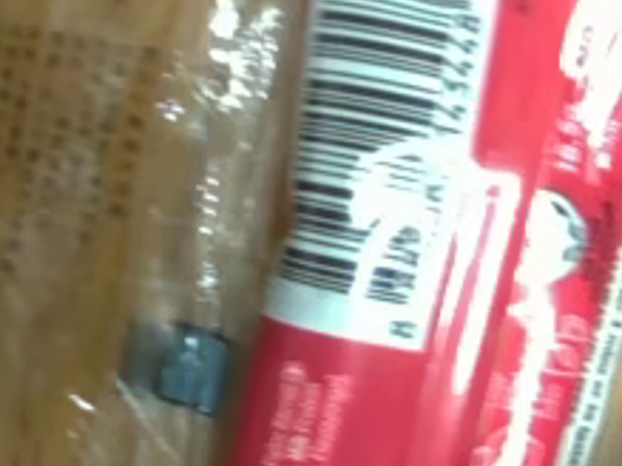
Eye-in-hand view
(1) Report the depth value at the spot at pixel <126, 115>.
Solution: 8.7cm.
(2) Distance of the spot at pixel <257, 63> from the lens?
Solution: 8.7cm or so.
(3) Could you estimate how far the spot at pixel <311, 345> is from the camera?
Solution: About 8.4cm.
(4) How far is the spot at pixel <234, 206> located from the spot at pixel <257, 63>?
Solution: Estimated: 1.3cm.
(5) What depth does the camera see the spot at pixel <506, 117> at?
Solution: Its depth is about 8.5cm.
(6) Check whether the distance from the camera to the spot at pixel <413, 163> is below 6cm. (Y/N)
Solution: N
